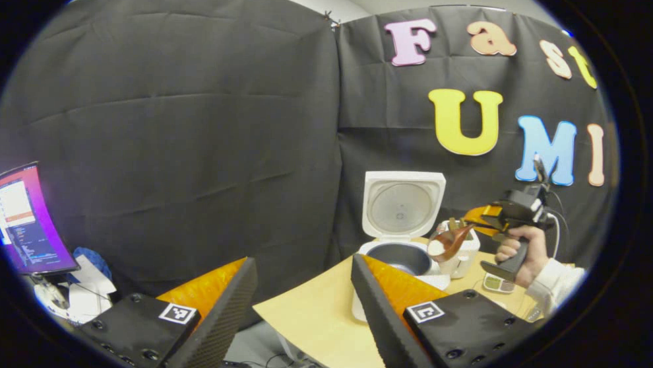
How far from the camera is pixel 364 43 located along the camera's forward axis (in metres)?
1.01

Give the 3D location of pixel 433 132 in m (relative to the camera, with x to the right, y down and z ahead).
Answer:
(0.514, -0.263, 0.882)

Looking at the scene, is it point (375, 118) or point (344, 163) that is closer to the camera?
point (375, 118)

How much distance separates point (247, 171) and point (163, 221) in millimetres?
407

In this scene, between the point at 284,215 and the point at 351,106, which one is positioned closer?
the point at 284,215

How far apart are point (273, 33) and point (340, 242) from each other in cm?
143.1

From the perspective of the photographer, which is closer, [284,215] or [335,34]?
[284,215]

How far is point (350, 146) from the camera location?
1.18 meters

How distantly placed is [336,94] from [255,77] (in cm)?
55.1

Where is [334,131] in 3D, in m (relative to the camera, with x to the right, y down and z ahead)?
(0.052, -0.343, 1.176)

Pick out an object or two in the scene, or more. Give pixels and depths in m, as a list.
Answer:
- worktop [308, 325]: 0.481 m

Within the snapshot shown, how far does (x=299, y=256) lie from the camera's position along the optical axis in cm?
110.6

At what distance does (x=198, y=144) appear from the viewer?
62.9 cm

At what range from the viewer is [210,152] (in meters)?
0.67

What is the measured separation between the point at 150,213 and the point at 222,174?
0.33 m

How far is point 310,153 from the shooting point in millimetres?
1059

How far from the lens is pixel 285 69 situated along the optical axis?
33.61 inches

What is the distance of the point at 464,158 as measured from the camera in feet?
2.66
